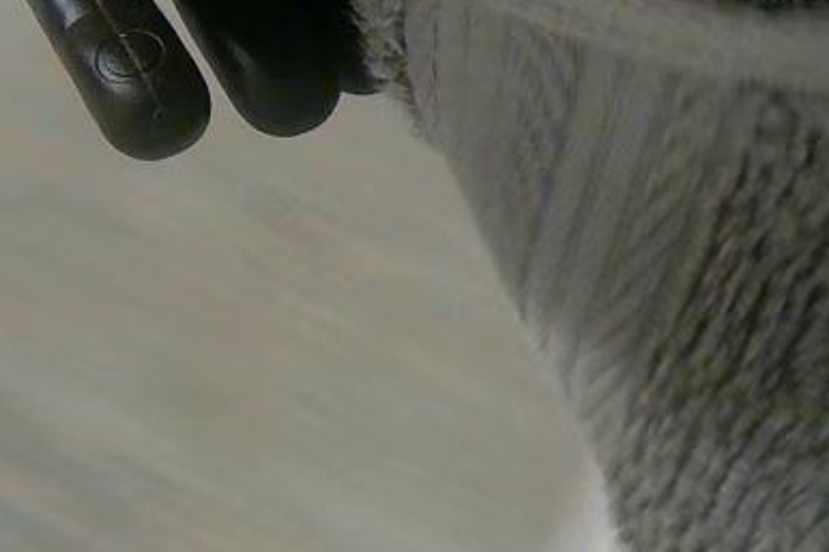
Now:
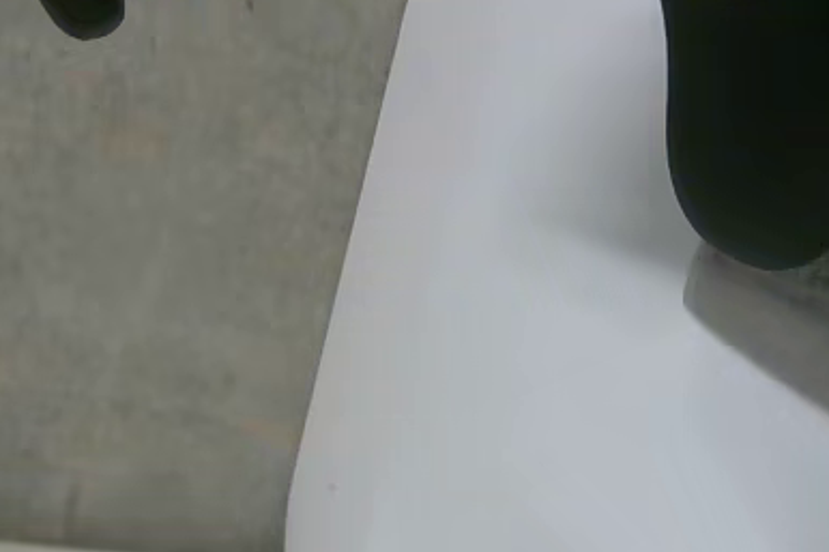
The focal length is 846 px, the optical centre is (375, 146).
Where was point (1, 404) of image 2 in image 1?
out of view
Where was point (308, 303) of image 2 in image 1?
[521, 525]
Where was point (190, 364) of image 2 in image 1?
out of view
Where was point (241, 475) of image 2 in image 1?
out of view
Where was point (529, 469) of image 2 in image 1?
out of view
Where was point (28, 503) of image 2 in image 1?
out of view
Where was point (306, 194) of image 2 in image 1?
[540, 414]
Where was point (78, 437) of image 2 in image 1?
out of view
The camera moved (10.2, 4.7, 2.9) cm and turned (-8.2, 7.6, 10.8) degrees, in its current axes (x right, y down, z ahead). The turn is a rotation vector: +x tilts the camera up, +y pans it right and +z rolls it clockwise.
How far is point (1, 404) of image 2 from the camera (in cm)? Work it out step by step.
Same point in image 1: out of view, so can't triangulate
Depth by eye ≈ 51.4 cm
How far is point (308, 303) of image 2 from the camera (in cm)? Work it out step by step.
Same point in image 1: (521, 525)
Lens distortion: small
With the camera's turn undone = (521, 525) rotated by (8.2, -7.6, -10.8) degrees = (456, 362)
Parallax in x = 456 − 308 = 148 px
Pixels from centre = 456 − 375 = 81 px
Depth = (focal length × move right − pixels from centre × move ahead) ÷ parallax = (846 × 10.2 − 81 × 2.9) ÷ 148 = (8629.2 − 234.9) ÷ 148 = 8394.3 ÷ 148 = 56.7 cm
